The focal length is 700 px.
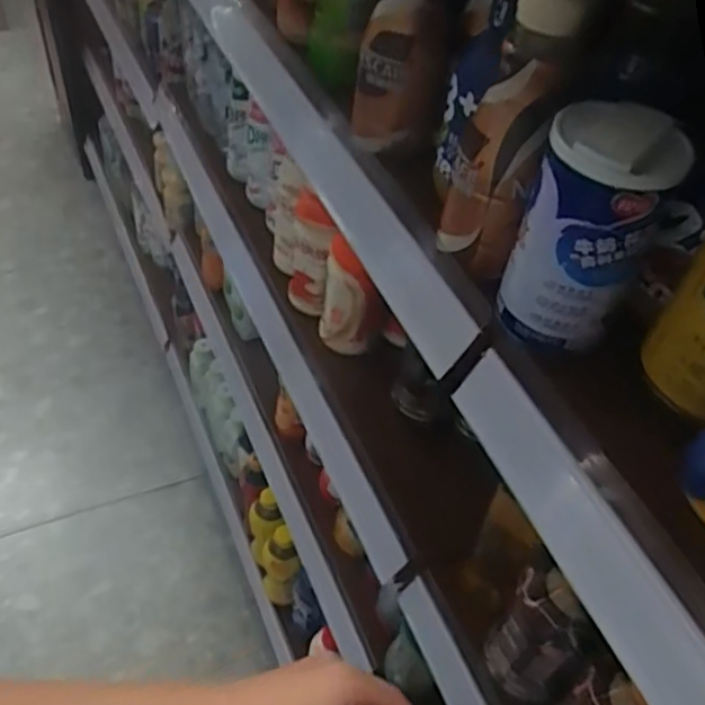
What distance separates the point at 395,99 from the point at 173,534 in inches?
50.71

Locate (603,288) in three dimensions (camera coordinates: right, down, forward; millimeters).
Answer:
(127, -32, 359)

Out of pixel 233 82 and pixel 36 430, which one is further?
pixel 36 430

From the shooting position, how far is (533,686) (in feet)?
1.70

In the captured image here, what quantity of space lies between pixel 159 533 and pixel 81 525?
18.0 cm

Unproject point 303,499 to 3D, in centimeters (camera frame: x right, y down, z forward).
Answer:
(-7.5, 22.5, 107.4)

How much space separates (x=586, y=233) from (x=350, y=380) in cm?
51.6

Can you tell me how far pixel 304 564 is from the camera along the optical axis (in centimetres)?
110.4

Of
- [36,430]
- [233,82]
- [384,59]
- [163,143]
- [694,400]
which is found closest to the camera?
[694,400]

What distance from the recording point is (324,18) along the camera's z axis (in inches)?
21.37

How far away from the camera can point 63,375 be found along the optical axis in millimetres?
1956

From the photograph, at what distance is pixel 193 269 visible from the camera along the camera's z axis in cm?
138.7

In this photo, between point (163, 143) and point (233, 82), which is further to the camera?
point (163, 143)

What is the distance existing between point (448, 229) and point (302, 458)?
2.280 feet

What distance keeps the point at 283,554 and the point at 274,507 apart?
7.6 centimetres

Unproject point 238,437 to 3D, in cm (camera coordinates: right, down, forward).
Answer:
(-21.3, 15.9, 130.6)

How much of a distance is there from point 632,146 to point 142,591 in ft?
4.62

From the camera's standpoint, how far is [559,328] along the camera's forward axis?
1.248 ft

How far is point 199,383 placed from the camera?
57.61 inches

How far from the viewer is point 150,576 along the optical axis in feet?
4.88

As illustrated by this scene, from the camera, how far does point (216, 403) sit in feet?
4.47

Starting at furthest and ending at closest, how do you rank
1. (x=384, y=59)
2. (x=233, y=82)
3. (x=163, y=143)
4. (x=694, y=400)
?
(x=163, y=143) > (x=233, y=82) > (x=384, y=59) > (x=694, y=400)

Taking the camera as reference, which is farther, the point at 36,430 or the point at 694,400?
the point at 36,430
